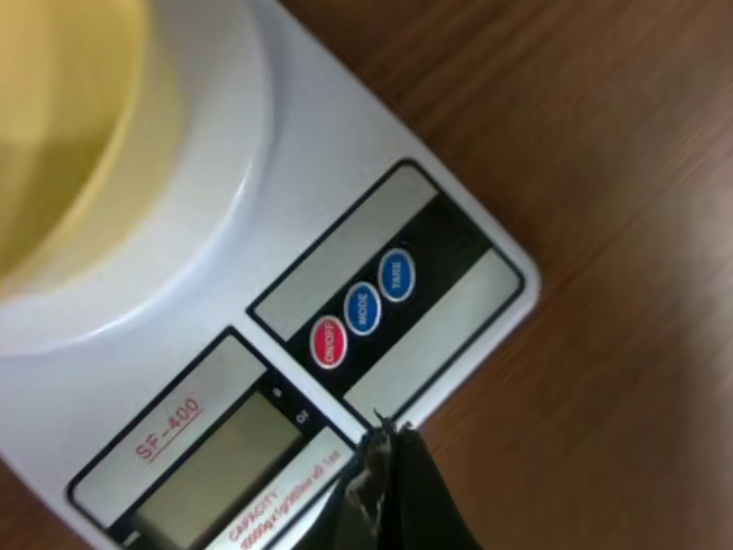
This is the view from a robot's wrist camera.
camera to point x=438, y=166 distance pls
A. 33 centimeters
B. 16 centimeters
C. 7 centimeters
B
Range to point x=83, y=103?
A. 26 centimeters
B. 14 centimeters
B
distance camera point x=149, y=160
A. 8 centimeters
B. 20 centimeters
C. 13 centimeters
C
